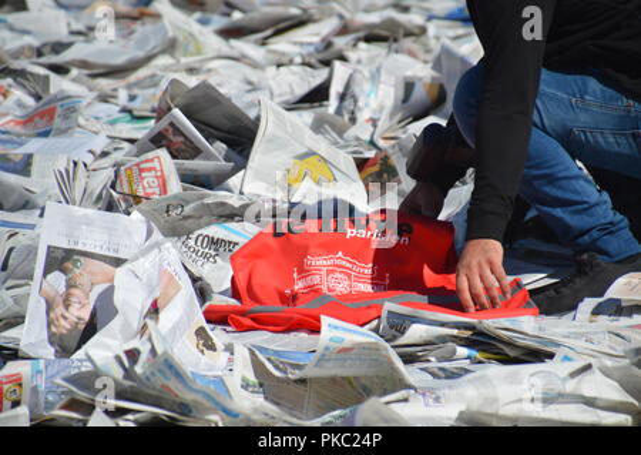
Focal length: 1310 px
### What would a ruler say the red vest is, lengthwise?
approximately 65 cm

